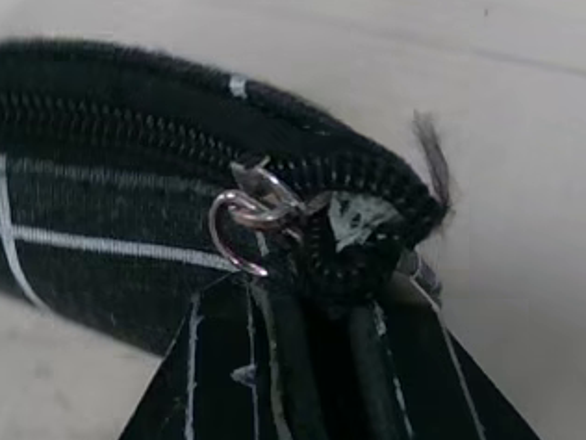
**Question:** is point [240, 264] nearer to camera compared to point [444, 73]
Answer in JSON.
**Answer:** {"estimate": true}

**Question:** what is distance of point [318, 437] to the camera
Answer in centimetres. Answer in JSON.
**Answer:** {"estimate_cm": 6.5}

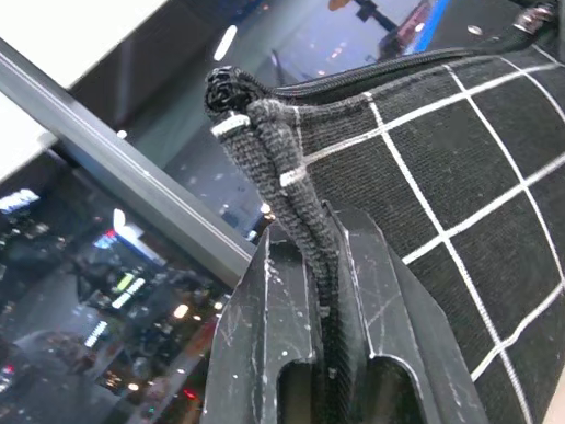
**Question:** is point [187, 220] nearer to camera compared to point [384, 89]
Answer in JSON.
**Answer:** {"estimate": false}

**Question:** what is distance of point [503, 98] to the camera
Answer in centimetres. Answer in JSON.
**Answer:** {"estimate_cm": 15.1}

